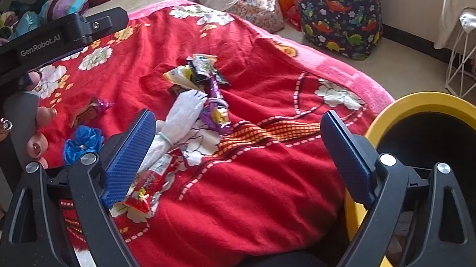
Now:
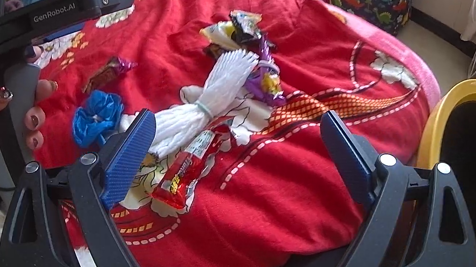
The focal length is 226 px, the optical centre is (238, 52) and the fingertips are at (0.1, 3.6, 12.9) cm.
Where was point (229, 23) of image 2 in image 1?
[187, 67]
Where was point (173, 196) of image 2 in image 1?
[141, 203]
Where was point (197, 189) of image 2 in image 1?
[160, 199]
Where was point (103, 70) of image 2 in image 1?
[87, 109]
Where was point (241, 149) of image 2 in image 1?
[194, 168]
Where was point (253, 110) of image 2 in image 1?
[206, 138]
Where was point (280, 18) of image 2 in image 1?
[234, 58]
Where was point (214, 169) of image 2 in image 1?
[174, 184]
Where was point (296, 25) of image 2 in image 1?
[248, 62]
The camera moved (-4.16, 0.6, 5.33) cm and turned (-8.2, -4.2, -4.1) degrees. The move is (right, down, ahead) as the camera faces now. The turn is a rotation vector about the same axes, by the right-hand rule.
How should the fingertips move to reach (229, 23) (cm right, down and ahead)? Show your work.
Match in image 1: (187, 67)
Lens distortion: small
Corrected for the turn = (187, 67) rotated by (8.2, 4.2, 4.1) degrees = (204, 32)
Disparity in x = 204 − 229 = -25 px
Pixels from centre = 204 − 238 = -34 px
Depth = (focal length × move right − pixels from centre × move ahead) ÷ disparity = (226 × (-4.16) − (-34) × 5.33) ÷ (-25) = (-940.16 − (-181.22)) ÷ (-25) = -758.94 ÷ (-25) = 30.4 cm
Right of the camera = (x − centre x) × depth ÷ focal length = (229 − 238) × 30.4 ÷ 226 = -1.2 cm
Down from the camera = (y − centre y) × depth ÷ focal length = (23 − 52) × 30.4 ÷ 226 = -3.9 cm
Offset = (right, down, depth) − fingertips = (-1.2, -3.9, 30.4) − (0.1, 3.6, 12.9) = (-1.3, -7.5, 17.5) cm
Between the fingers? no
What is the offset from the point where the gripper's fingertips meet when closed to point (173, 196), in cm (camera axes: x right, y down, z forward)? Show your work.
Match in image 1: (141, 203)
Lens distortion: too large to triangulate
Estimated depth ≈ 13.7 cm
Right of the camera ≈ -4.8 cm
Down from the camera ≈ 10.6 cm
Offset = (right, down, depth) − fingertips = (-4.8, 10.6, 13.7) − (0.1, 3.6, 12.9) = (-4.9, 7.0, 0.8) cm
Between the fingers? no
